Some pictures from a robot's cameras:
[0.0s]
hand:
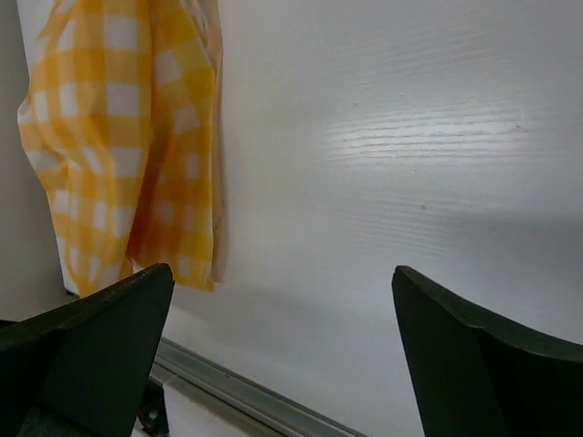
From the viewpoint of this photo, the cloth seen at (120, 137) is thirty-three centimetres away.
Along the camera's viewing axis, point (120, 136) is thirty-three centimetres out.
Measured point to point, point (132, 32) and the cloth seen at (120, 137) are nine centimetres apart.
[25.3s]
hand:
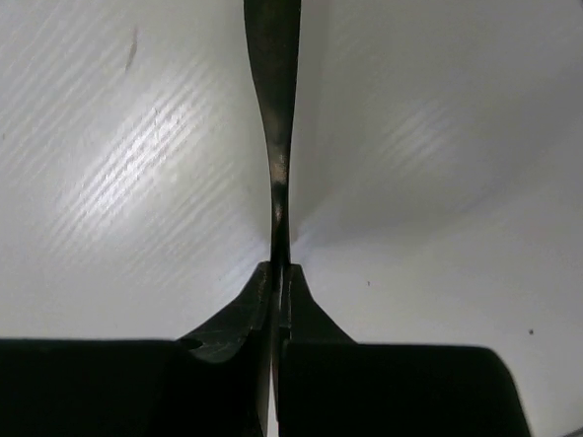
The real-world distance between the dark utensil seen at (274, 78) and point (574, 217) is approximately fourteen centimetres.
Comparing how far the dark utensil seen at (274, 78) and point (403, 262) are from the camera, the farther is point (403, 262).
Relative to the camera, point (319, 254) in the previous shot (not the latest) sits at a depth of thirty-two centimetres.
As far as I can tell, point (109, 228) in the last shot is fifteen centimetres from the camera.
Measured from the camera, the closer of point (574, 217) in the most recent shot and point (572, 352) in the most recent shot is point (574, 217) in the most recent shot.
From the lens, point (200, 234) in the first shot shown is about thirty-nine centimetres away.
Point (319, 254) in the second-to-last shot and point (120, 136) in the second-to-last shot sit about twenty centimetres from each other.
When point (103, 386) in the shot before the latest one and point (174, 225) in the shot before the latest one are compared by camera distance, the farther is point (174, 225) in the shot before the latest one.
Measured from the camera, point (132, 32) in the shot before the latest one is thirty-two centimetres away.
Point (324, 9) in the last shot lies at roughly twelve centimetres from the camera.
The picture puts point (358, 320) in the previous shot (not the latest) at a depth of thirty centimetres.
